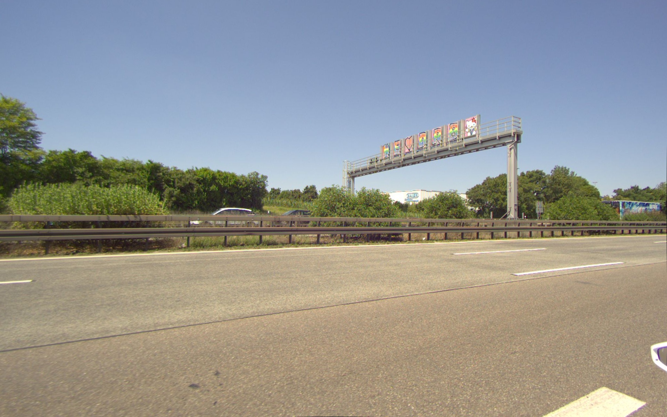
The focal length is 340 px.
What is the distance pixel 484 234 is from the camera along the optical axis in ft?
71.8

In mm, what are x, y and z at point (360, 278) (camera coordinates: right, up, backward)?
(526, -1378, -7283)

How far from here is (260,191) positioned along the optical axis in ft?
127

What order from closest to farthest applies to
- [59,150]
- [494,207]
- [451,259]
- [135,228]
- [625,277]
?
[625,277] → [451,259] → [135,228] → [59,150] → [494,207]

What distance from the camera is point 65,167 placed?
29.6 metres

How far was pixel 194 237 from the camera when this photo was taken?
42.6 feet

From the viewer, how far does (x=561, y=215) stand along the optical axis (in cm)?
2744

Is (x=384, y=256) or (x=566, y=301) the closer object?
(x=566, y=301)

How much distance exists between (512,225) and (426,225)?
7385mm

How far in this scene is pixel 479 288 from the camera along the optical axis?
21.9 ft

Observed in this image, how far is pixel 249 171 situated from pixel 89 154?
46.8ft

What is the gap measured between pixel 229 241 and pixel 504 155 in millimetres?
20324

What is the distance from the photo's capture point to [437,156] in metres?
31.1

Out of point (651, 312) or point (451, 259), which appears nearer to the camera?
point (651, 312)

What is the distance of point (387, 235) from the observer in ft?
62.5

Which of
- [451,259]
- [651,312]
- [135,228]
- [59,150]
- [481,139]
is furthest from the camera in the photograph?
[59,150]

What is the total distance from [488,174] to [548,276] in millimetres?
76927

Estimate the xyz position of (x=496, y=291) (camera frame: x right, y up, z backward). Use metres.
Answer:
(3.01, -1.45, -6.39)

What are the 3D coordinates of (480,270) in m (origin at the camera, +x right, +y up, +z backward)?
(3.68, -1.45, -8.71)

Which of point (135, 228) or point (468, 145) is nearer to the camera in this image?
point (135, 228)

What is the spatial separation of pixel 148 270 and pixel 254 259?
8.86ft

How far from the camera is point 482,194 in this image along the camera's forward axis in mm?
76205

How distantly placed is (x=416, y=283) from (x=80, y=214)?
10455 millimetres
